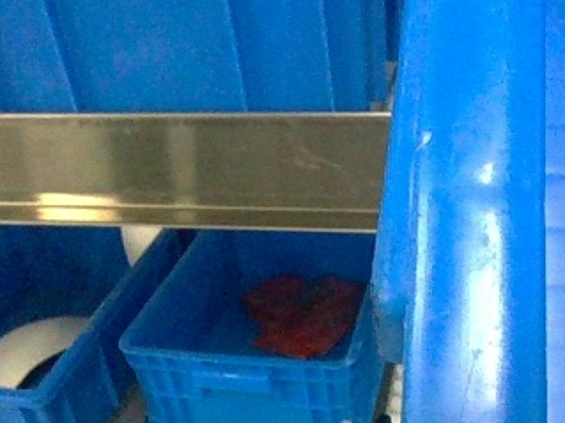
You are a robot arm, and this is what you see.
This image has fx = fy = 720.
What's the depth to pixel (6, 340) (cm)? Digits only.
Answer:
120.6
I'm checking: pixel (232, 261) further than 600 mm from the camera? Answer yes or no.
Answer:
yes
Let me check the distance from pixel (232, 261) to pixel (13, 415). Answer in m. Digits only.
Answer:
0.481
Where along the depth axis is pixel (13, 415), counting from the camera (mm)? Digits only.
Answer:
940
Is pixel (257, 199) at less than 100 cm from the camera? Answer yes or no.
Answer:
yes
